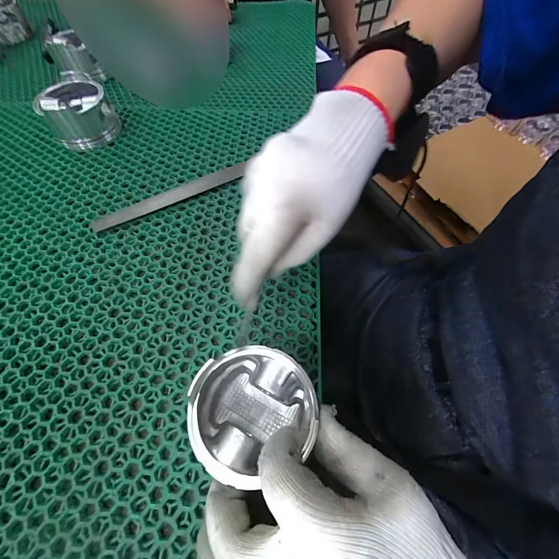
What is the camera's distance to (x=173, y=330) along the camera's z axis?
0.787 feet

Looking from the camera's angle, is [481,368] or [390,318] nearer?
[481,368]

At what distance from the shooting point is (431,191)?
0.79 m

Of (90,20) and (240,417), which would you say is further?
(90,20)

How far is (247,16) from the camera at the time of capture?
52.4cm

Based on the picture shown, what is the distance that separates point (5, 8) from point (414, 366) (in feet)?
2.71

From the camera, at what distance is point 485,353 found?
0.22 meters

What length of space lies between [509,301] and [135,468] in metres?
0.28

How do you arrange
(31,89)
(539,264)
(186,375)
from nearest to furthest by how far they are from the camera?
(539,264)
(186,375)
(31,89)

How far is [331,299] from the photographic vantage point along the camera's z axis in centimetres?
48.0

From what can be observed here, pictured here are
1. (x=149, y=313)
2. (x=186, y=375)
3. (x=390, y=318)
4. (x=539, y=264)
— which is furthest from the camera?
(x=390, y=318)

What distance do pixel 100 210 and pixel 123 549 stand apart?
29.1 centimetres

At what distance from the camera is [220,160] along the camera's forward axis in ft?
1.11

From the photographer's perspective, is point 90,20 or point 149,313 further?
point 90,20

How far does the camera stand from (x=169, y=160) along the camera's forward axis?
0.34 m

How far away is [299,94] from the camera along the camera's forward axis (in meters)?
0.42

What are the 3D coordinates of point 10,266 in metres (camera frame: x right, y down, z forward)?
(-0.258, -0.013, 0.267)

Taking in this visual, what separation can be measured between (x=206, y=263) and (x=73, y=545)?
21.4 centimetres

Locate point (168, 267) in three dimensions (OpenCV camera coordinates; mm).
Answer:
(-107, -12, 269)

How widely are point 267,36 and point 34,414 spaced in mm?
623

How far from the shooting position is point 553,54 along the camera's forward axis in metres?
0.19

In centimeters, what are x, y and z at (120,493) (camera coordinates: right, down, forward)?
(-10.6, 14.2, 18.5)

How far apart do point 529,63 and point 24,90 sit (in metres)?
0.61
